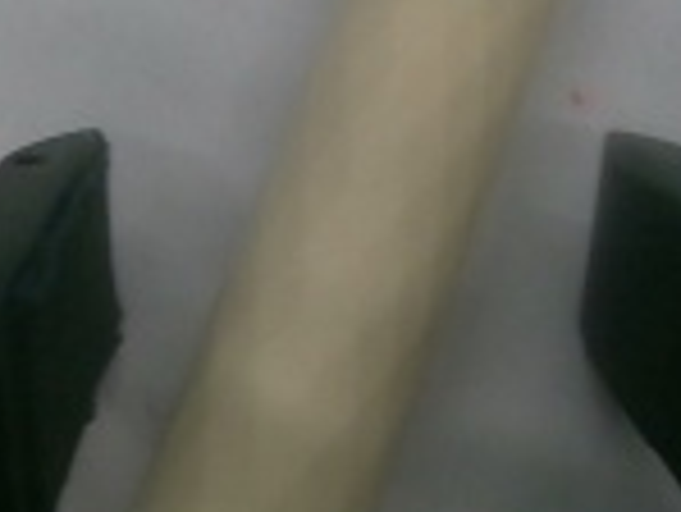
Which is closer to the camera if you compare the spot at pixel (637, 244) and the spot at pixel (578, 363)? Should be the spot at pixel (637, 244).
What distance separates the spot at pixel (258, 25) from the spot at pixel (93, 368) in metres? I'd say 0.050 m.
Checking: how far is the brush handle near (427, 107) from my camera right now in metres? Close to 0.101 m.
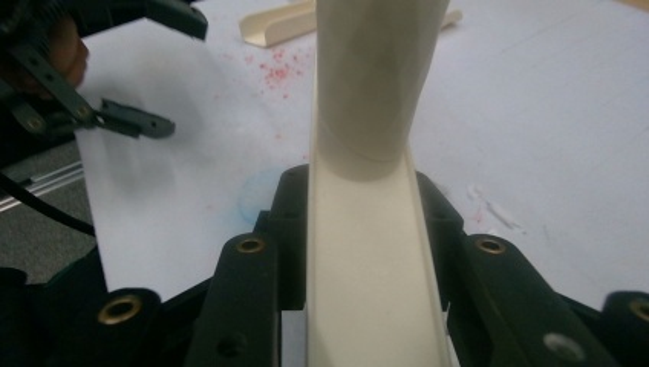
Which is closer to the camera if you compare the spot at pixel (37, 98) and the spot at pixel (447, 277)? Should be the spot at pixel (447, 277).
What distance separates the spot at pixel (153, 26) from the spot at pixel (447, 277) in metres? I'd say 0.391 m.
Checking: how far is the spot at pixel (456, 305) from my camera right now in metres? Close to 0.073 m.
